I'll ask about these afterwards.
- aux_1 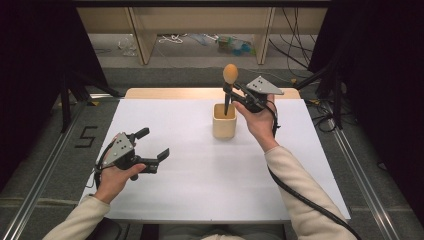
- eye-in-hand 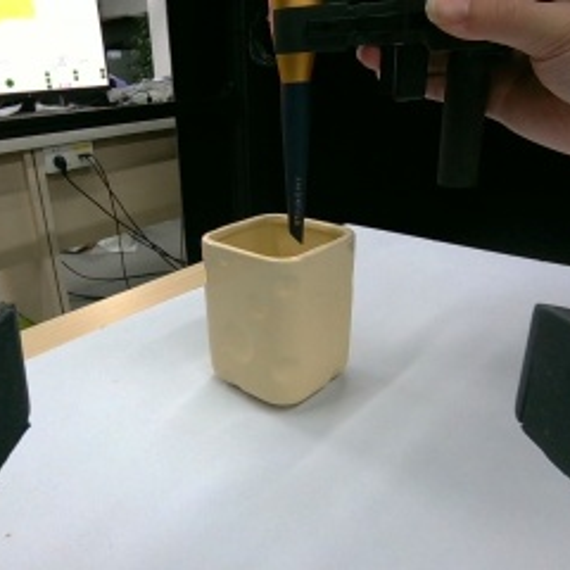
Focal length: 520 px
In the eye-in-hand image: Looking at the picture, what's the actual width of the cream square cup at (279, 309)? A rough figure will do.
roughly 10cm
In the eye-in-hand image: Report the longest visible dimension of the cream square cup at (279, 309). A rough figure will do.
roughly 14cm
